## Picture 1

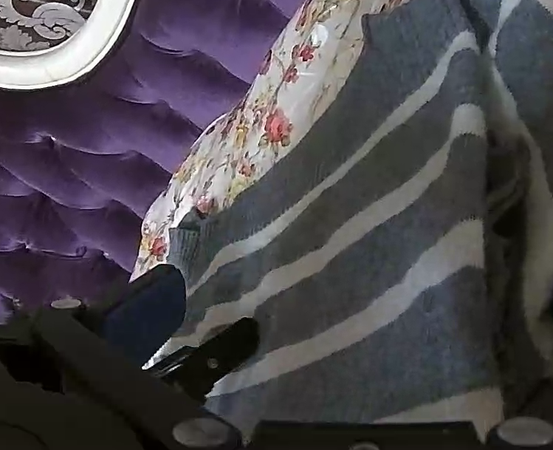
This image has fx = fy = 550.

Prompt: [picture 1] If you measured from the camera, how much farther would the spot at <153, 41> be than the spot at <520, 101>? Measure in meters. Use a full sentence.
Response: From the camera, the spot at <153, 41> is more distant than the spot at <520, 101> by 0.355 meters.

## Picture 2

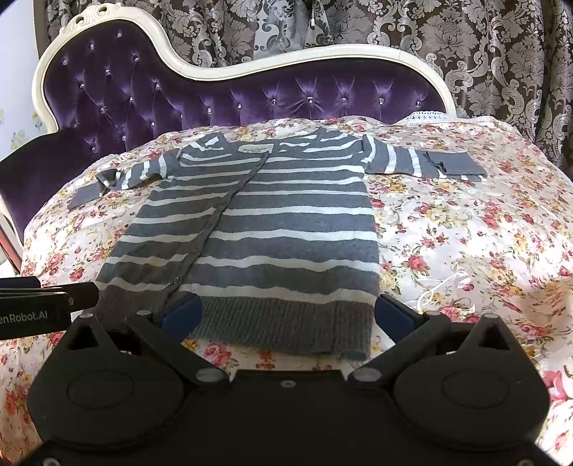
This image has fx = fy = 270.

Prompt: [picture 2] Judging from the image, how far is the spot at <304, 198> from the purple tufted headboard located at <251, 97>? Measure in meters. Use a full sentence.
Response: The 3D distance between the spot at <304, 198> and the purple tufted headboard located at <251, 97> comes to 0.471 meters.

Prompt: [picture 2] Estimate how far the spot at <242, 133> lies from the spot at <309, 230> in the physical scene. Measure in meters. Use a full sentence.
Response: In the real scene, the spot at <309, 230> and the spot at <242, 133> are separated by 0.413 meters, point to point.

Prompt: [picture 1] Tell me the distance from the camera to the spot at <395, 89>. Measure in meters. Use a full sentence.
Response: The depth of the spot at <395, 89> is 0.212 meters.

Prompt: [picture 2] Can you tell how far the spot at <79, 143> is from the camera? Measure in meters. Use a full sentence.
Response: Along the camera's viewing axis, the spot at <79, 143> is 0.594 meters out.

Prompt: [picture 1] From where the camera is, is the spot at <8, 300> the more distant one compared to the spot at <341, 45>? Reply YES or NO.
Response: YES

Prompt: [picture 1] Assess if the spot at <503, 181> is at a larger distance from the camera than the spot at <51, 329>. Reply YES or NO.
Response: YES

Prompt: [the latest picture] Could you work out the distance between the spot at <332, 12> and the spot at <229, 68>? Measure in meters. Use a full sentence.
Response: In the real scene, the spot at <332, 12> and the spot at <229, 68> are separated by 0.324 meters, point to point.

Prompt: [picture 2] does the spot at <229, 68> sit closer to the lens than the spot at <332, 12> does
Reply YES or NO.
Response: NO

